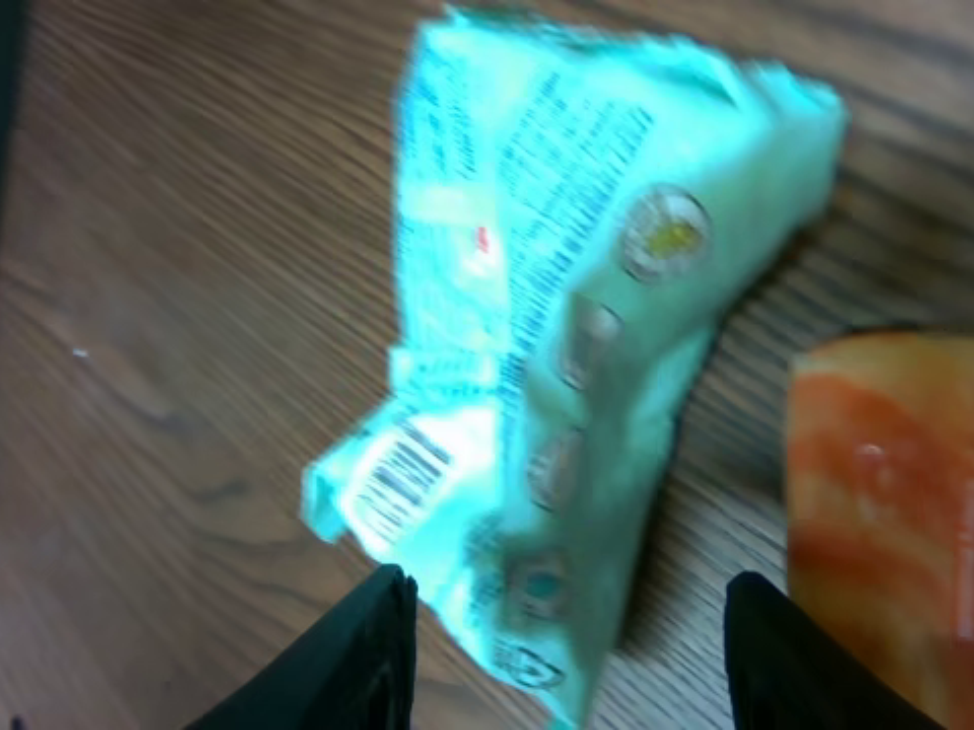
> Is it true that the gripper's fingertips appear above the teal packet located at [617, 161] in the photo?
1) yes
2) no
2
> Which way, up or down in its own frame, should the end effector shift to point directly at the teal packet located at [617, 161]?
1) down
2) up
2
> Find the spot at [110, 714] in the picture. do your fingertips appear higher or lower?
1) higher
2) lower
1
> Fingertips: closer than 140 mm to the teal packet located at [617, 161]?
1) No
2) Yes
2
